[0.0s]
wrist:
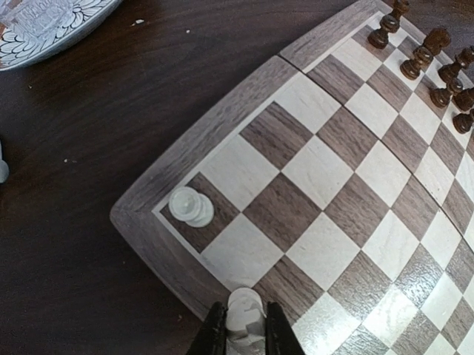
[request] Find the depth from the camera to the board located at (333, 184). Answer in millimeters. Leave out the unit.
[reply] 129
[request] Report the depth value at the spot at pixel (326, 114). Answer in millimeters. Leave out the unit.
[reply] 137
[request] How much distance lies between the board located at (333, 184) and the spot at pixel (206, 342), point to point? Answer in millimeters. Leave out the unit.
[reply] 100
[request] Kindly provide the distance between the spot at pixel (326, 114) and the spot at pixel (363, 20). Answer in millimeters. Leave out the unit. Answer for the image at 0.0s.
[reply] 108
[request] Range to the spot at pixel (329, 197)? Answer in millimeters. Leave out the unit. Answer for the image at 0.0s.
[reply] 127
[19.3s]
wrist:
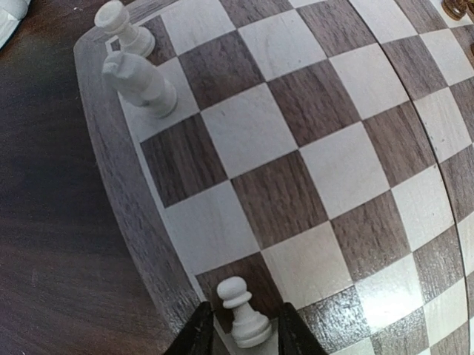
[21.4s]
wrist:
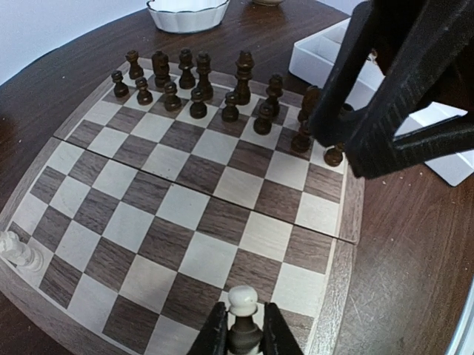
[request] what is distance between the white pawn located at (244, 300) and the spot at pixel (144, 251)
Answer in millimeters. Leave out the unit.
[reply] 94
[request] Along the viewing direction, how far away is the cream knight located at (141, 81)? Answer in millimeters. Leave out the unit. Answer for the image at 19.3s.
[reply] 71
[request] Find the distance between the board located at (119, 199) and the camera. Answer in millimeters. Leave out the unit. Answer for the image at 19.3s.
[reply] 102
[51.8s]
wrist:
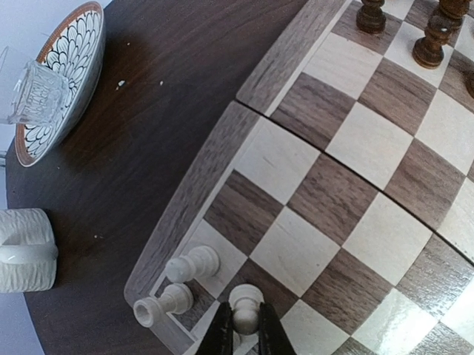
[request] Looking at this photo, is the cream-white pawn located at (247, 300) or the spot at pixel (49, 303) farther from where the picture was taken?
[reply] spot at pixel (49, 303)
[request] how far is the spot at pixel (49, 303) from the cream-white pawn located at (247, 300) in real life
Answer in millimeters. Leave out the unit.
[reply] 303
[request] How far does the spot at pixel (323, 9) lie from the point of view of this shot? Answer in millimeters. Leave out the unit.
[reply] 110
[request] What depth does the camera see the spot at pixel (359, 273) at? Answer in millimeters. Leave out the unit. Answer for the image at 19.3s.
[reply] 92
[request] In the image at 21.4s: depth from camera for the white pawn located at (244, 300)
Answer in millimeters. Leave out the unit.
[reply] 85
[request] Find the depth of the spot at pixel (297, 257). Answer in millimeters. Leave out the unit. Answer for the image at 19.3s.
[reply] 95
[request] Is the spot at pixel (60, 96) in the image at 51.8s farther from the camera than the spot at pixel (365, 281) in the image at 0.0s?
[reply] Yes.
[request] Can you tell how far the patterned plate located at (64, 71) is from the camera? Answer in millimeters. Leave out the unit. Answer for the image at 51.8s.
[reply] 243
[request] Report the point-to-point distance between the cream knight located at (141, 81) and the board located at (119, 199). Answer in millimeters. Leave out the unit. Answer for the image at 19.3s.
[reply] 55
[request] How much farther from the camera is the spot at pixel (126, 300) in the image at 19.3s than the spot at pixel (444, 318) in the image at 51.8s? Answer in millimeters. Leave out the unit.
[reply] 51
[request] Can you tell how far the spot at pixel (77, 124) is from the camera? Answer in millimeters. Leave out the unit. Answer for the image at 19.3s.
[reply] 131
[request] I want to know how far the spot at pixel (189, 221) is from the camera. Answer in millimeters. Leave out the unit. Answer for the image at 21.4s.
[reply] 165
